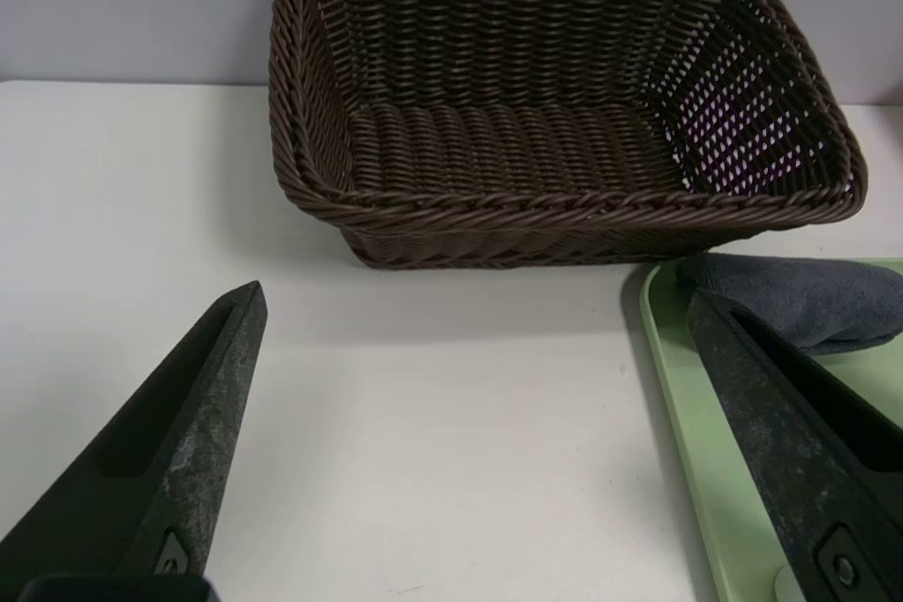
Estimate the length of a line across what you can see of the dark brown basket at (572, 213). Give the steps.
Physical size ≈ 29.9 cm
Edges: (271, 134), (854, 134)
Size in the image = 854 - 271 = 583 px
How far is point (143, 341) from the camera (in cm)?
31.1
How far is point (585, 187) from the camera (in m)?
0.38
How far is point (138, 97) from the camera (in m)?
0.40
